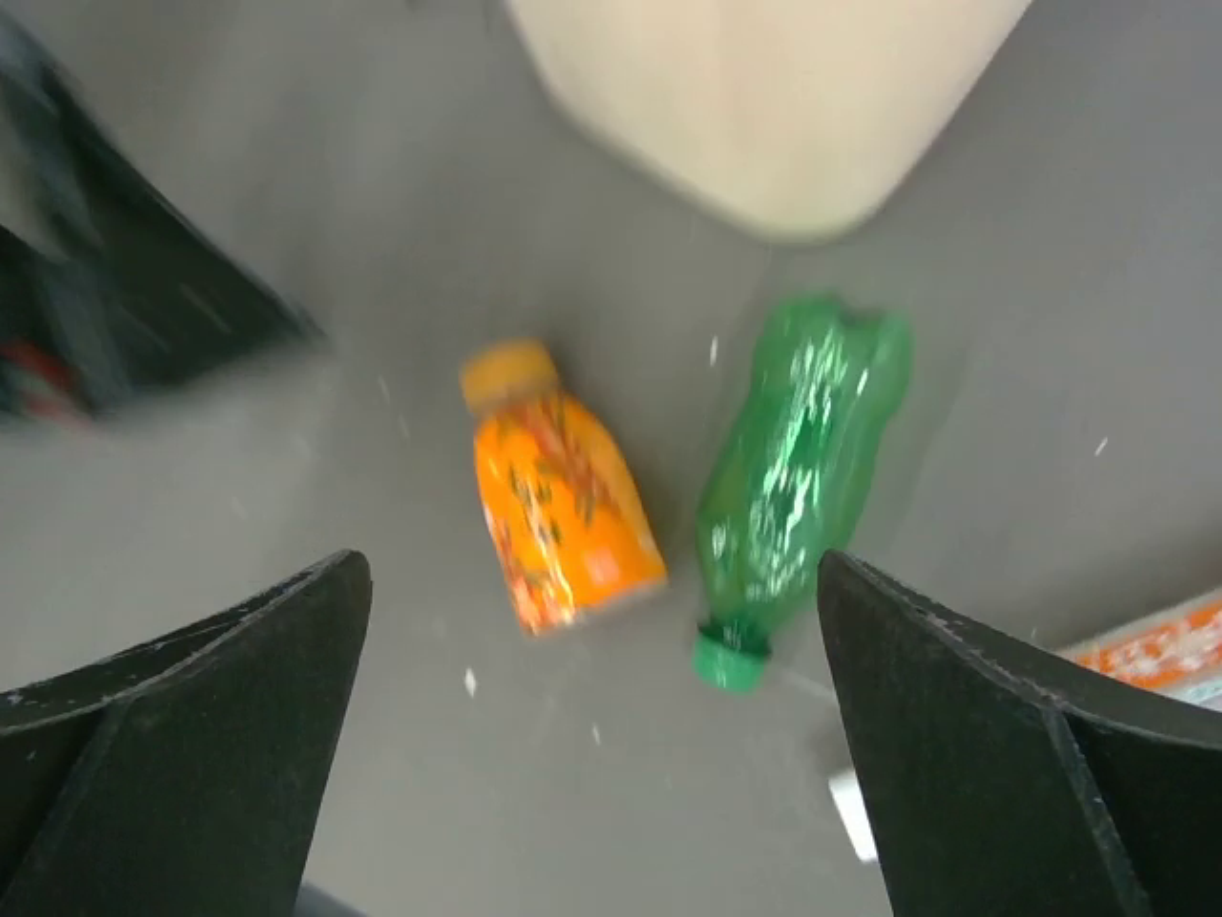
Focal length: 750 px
Of the bin and the orange bottle, which lies nearer to the camera?
The bin

width of the orange bottle? No need to be exact. Say it as you would aloud.
Fifty-nine millimetres

I want to know how far the table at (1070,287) is from the camera. No need to be exact. Say it as you would aloud.
Three hundred twenty millimetres

What is the real-world size of the orange bottle at its longest? No need to be exact. Say it as you would aloud.
One hundred fourteen millimetres

